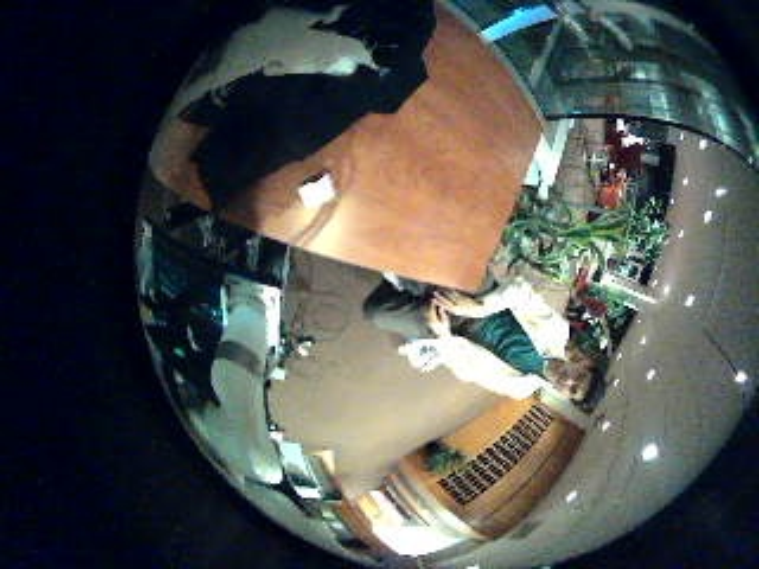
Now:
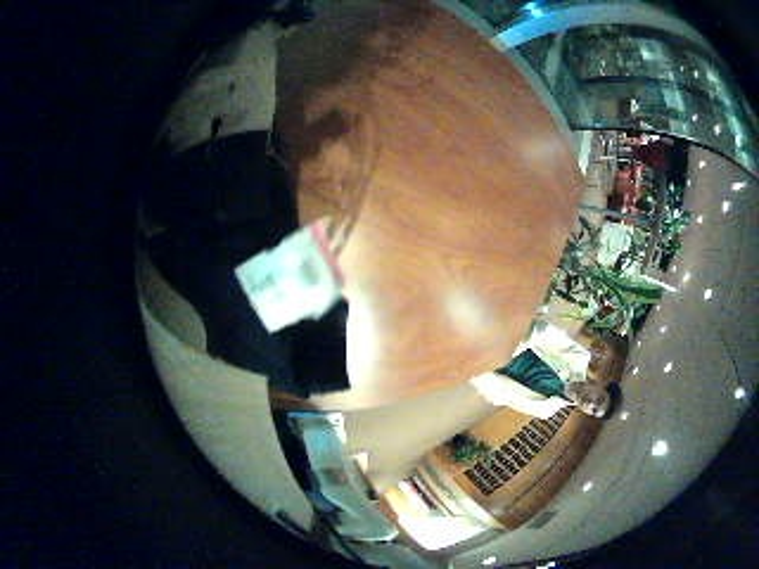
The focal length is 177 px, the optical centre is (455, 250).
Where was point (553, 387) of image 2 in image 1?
[531, 364]
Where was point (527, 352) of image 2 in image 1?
[503, 313]
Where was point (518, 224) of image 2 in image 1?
[476, 118]
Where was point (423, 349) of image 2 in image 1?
[386, 185]
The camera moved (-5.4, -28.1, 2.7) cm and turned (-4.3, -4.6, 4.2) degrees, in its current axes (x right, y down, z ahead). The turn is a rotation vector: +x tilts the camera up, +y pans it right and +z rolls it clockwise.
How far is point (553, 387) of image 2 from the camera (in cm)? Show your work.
In image 1: (531, 364)
Lens distortion: too large to triangulate
Estimated depth ≈ 69.2 cm
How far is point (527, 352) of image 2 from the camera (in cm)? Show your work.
In image 1: (503, 313)
Lens distortion: too large to triangulate
Estimated depth ≈ 77.9 cm
